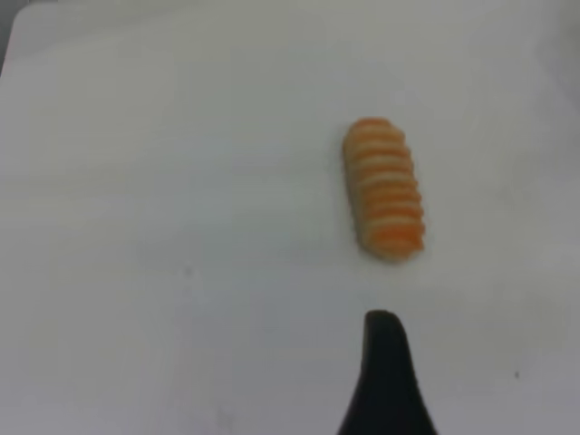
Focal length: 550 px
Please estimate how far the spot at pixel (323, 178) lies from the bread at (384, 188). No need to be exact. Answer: approximately 77 mm
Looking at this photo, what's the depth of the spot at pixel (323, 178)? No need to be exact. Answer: approximately 555 mm
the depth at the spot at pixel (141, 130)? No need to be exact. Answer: approximately 581 mm
